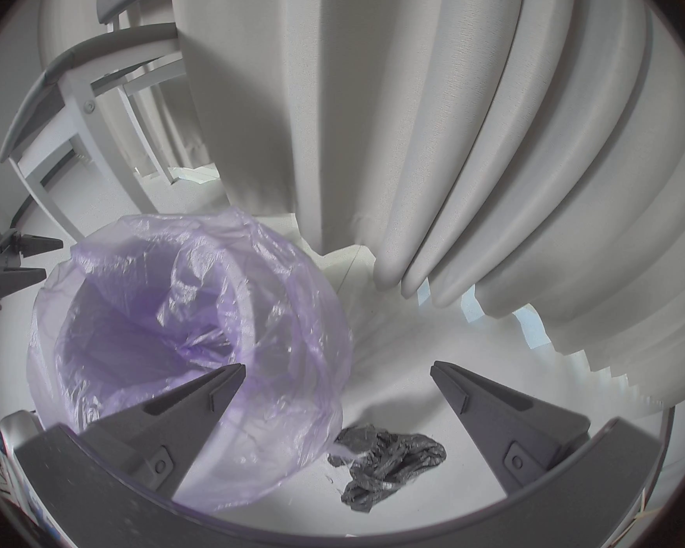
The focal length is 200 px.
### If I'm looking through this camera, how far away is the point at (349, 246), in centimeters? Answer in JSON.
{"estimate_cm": 45.9}

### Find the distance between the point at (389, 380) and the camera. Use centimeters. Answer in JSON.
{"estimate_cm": 32.7}

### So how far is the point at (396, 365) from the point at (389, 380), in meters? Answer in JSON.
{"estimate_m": 0.029}

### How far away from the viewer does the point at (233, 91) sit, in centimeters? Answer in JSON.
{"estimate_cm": 21.7}

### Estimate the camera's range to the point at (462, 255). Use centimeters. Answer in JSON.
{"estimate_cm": 29.3}

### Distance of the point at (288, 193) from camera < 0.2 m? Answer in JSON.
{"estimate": false}

